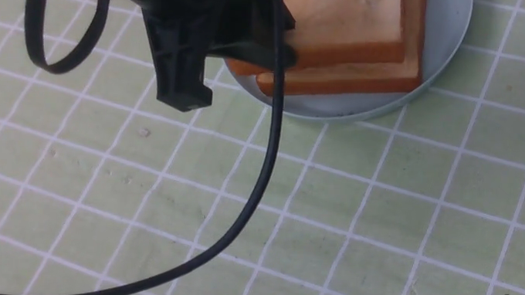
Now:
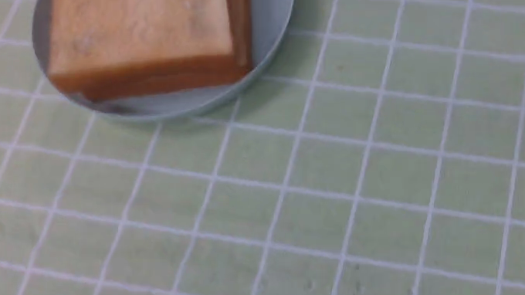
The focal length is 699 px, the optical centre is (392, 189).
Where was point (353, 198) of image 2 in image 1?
[510, 224]
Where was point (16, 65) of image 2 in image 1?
hidden
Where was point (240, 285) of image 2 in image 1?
[388, 293]
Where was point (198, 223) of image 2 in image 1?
[353, 225]
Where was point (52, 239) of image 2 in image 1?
[216, 220]
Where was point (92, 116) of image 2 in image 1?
[265, 109]
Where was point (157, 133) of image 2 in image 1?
[323, 133]
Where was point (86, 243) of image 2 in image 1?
[247, 229]
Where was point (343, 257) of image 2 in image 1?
[494, 282]
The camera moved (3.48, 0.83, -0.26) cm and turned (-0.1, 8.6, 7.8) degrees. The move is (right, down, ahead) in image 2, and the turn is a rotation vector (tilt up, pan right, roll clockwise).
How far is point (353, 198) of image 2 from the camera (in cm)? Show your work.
In image 1: (510, 224)
Lens distortion: small
Without the rotation = (510, 224) rotated by (0.1, -8.6, -7.8) degrees = (408, 213)
Disparity in x = 408 - 353 = 55 px
Pixels from centre = 408 - 392 = 16 px
Depth = (focal length × move right - pixels from centre × move ahead) / disparity = (699 × 3.48 - 16 × (-0.26)) / 55 = (2432.52 - (-4.16)) / 55 = 2436.68 / 55 = 44.3 cm
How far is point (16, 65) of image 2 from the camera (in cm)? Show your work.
In image 1: hidden, so can't triangulate
Estimated depth ≈ 50.6 cm
